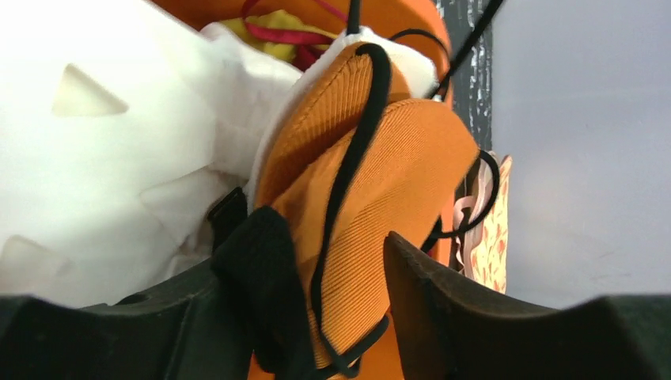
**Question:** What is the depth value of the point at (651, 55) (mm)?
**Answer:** Looks like 557 millimetres.

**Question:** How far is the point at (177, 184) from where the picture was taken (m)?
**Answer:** Maybe 0.118 metres.

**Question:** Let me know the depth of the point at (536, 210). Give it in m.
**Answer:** 0.716 metres.

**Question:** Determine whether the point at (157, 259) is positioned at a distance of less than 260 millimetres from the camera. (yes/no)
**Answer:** Yes

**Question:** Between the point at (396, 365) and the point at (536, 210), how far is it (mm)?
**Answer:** 611 millimetres

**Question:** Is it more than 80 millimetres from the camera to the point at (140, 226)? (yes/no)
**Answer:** Yes

